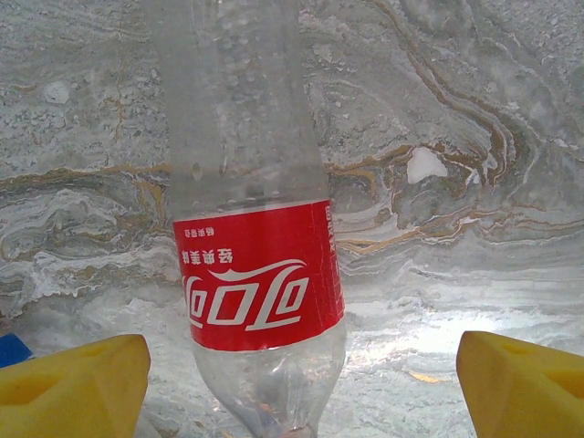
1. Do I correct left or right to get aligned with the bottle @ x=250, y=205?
left
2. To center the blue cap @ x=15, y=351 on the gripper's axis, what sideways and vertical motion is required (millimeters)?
114mm left, 37mm down
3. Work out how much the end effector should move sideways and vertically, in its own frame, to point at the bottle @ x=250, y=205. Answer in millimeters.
16mm left, 26mm up
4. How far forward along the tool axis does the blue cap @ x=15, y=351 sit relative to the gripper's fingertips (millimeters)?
roughly 35mm
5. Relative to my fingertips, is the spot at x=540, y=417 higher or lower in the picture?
lower
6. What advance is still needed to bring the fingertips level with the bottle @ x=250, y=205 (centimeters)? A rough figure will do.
roughly 4cm
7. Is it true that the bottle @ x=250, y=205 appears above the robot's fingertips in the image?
yes
